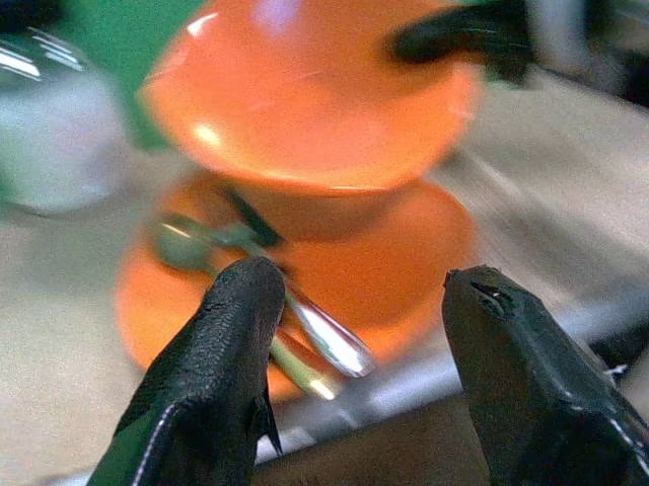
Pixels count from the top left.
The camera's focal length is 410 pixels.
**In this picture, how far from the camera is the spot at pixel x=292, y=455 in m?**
0.204 m

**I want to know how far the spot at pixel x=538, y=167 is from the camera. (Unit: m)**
0.380 m

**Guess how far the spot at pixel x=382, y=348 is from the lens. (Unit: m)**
0.221 m

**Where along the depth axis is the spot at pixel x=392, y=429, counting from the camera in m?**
0.212 m

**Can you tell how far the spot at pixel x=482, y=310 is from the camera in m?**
0.078 m

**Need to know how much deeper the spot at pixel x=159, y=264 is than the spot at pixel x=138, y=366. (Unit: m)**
0.050 m

